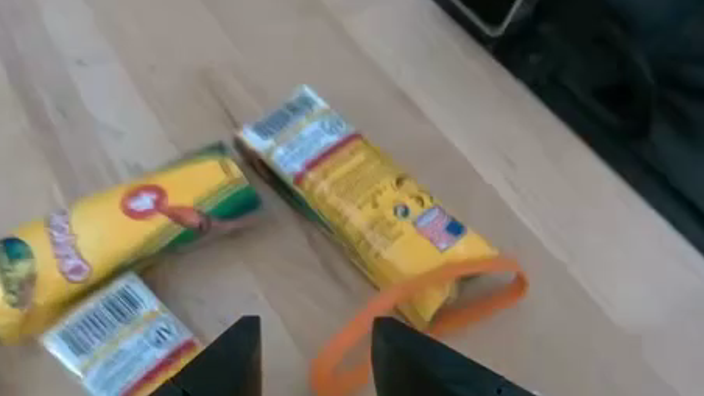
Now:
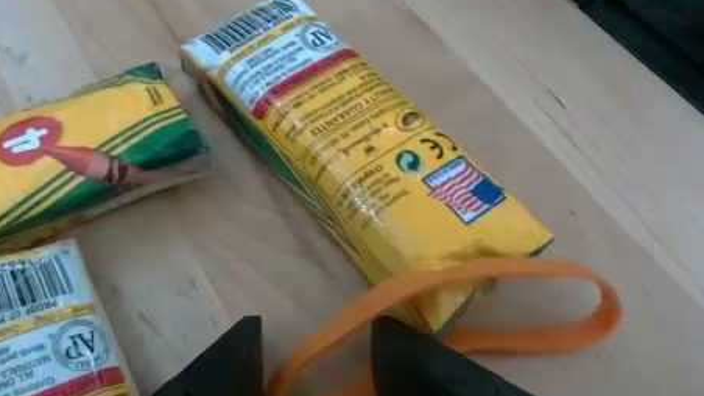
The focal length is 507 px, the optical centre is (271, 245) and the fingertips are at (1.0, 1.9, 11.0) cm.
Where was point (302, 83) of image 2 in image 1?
[326, 160]
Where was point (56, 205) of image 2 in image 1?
[167, 246]
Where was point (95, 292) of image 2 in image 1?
[187, 303]
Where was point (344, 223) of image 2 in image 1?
[362, 255]
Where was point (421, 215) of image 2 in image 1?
[412, 248]
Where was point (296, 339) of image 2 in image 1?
[328, 332]
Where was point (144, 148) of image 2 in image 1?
[223, 207]
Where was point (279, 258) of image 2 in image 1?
[313, 277]
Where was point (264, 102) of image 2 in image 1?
[300, 174]
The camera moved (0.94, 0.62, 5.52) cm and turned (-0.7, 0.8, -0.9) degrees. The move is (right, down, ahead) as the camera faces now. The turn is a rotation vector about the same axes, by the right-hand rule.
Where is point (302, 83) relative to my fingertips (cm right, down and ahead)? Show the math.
Same point in image 1: (326, 160)
Lens distortion: small
With the camera's turn undone = (326, 160) rotated by (0.7, -0.8, 0.9) degrees = (320, 155)
Parallax in y = 155 - 83 = 72 px
Pixels from centre = 155 - 245 = -90 px
Depth = (focal length * move down - pixels from centre * move ahead) / parallax = (507 * 0.62 - (-90) * 5.52) / 72 = (314.34 - (-496.8)) / 72 = 811.14 / 72 = 11.3 cm
Right of the camera = (x - centre x) * depth / focal length = (302 - 271) * 11.3 / 507 = 0.7 cm
Down from the camera = (y - centre y) * depth / focal length = (83 - 245) * 11.3 / 507 = -3.6 cm
Offset = (right, down, depth) - fingertips = (0.7, -3.6, 11.3) - (1.0, 1.9, 11.0) = (-0.3, -5.5, 0.3) cm
Is that point where the fingertips would close? no
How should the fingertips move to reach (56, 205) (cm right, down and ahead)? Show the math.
Same point in image 1: (167, 246)
Lens distortion: small
With the camera's turn undone = (167, 246) rotated by (0.7, -0.8, 0.9) degrees = (160, 238)
Parallax in x = 160 - 56 = 104 px
Pixels from centre = 160 - 271 = -111 px
Depth = (focal length * move right - pixels from centre * move ahead) / parallax = (507 * 0.94 - (-111) * 5.52) / 104 = (476.58 - (-612.72)) / 104 = 1089.3 / 104 = 10.5 cm
Right of the camera = (x - centre x) * depth / focal length = (56 - 271) * 10.5 / 507 = -4.5 cm
Down from the camera = (y - centre y) * depth / focal length = (205 - 245) * 10.5 / 507 = -0.8 cm
Offset = (right, down, depth) - fingertips = (-4.5, -0.8, 10.5) - (1.0, 1.9, 11.0) = (-5.5, -2.7, -0.5) cm
Is that point where the fingertips would close? no
